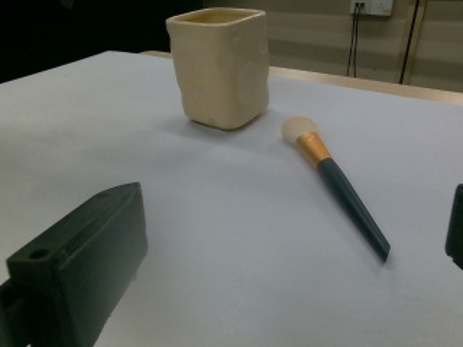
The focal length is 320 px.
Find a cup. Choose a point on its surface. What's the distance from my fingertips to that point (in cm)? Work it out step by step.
Where the fingertips would meet: at (292, 191), depth ≈ 11.2 cm
Cup: at (219, 65), depth ≈ 29.2 cm
Forward = object depth - fingertip depth = 29.2 - 11.2 = 18.0 cm
Right of the fingertips ≈ -5.3 cm
Down from the fingertips ≈ -10.6 cm
Straight-line distance = sqrt(forward^2 + right^2 + down^2) = sqrt(18.0^2 + (-5.3)^2 + (-10.6)^2) = 21.6 cm
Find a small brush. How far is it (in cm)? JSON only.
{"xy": [337, 185], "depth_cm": 24.0}
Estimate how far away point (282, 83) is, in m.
0.452
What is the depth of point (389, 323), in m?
0.164
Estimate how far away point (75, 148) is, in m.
0.327
